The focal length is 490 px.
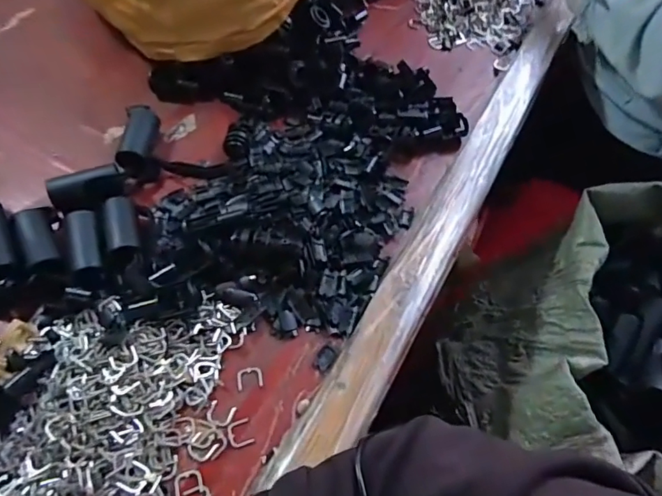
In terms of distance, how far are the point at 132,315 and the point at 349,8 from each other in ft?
1.663

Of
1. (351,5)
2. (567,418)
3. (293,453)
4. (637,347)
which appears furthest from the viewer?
(351,5)

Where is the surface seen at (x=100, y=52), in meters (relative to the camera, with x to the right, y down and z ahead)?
(-0.272, -0.232, 0.602)

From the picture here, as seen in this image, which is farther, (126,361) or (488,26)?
(488,26)

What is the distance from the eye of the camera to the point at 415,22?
2.168ft

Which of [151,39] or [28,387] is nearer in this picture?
[28,387]

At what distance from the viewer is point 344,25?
62.0 centimetres

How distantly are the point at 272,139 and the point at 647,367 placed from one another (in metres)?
0.439

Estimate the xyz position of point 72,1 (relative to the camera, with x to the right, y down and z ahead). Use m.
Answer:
(-0.323, -0.310, 0.638)

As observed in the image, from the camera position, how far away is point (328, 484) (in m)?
0.255

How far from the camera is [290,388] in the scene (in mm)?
391

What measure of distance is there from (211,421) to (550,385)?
290 mm

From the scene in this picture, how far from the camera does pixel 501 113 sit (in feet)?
1.804

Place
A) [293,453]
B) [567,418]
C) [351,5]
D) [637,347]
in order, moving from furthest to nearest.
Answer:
[351,5] > [637,347] > [567,418] > [293,453]

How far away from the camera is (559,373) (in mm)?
425

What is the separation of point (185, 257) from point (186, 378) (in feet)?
0.326

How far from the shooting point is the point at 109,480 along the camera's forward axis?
342 mm

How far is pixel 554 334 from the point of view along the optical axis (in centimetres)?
48.8

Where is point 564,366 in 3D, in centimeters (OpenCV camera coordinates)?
(20.4, 10.3, 42.0)

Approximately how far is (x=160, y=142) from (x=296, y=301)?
0.246 metres

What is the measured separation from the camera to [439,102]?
55.4cm

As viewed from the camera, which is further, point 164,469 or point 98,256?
point 98,256

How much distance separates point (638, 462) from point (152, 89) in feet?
2.034
